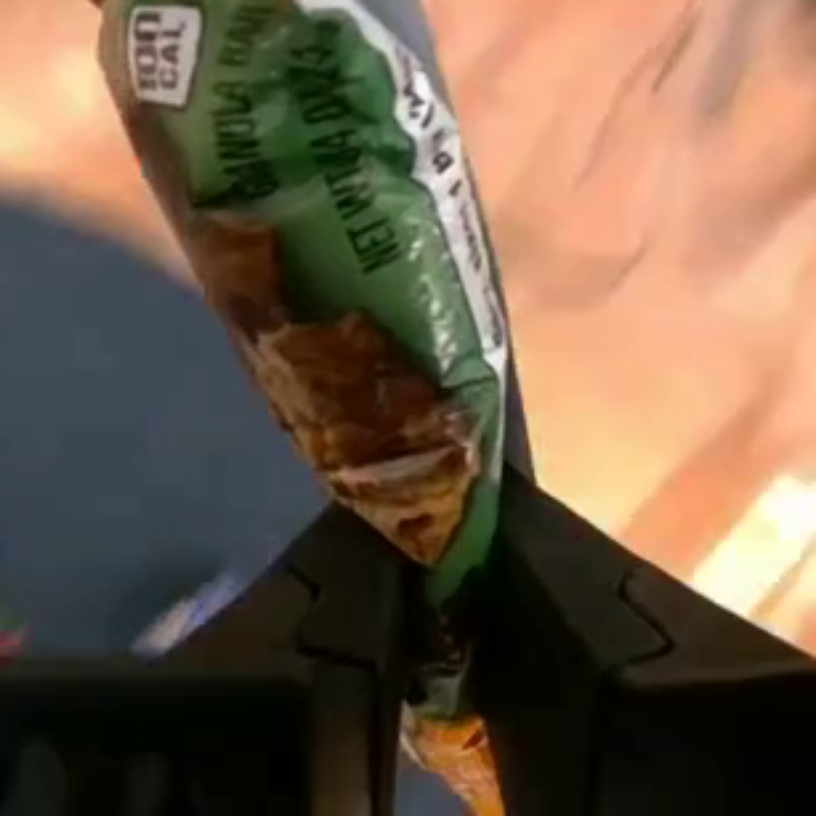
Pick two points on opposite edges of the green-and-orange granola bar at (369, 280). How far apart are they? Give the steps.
Actual size ≈ 2.3 cm
Edges: (239, 345), (482, 226)
Size in the image = √((482 - 239)² + (345 - 226)²) = 271 px
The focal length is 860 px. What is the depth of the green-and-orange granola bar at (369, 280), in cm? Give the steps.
Depth = focal length · actual size / size in the image = 860 · 2.3 / 271 = 7.3 cm
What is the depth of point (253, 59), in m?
0.065
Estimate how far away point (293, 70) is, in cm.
6.5
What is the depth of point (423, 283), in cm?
7.0
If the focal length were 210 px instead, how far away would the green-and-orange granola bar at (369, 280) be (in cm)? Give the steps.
Depth = focal length · actual size / size in the image = 210 · 2.3 / 271 = 1.8 cm
